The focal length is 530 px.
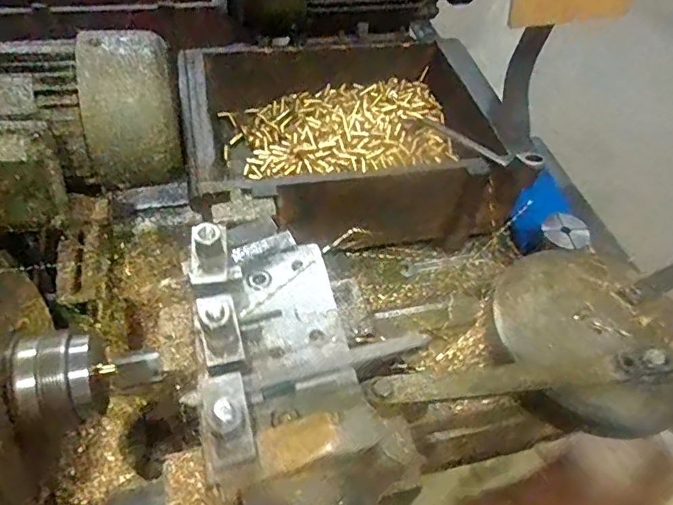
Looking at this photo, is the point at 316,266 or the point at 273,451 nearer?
the point at 273,451

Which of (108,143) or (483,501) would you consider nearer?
(483,501)

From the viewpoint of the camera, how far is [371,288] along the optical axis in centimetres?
69.7

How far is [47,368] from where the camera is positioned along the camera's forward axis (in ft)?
1.073

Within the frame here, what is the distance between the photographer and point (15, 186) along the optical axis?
50.5 cm

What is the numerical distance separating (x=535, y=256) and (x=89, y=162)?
1.563 ft

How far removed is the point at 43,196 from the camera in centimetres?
52.5

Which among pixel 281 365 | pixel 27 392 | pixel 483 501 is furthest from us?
pixel 483 501

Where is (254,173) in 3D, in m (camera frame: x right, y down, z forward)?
(-0.116, -0.111, 0.754)

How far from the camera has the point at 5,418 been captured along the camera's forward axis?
11.99 inches

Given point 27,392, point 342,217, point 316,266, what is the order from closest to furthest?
point 27,392 < point 316,266 < point 342,217

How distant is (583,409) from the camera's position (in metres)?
0.442

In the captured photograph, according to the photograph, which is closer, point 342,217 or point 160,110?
point 160,110

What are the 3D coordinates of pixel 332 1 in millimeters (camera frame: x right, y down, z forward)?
(-6, -377, 802)

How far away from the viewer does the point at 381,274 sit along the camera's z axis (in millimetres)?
714

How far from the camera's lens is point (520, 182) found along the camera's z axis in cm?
68.8

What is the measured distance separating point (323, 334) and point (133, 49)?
36.4cm

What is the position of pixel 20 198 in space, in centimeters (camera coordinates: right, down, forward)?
(-30.5, -5.2, 51.6)

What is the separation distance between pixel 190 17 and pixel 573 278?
62.4 centimetres

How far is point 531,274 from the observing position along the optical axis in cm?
54.5

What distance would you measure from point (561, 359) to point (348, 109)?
49.1 centimetres

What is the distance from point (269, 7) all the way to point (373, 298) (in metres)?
0.456

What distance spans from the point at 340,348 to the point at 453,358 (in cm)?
15.8
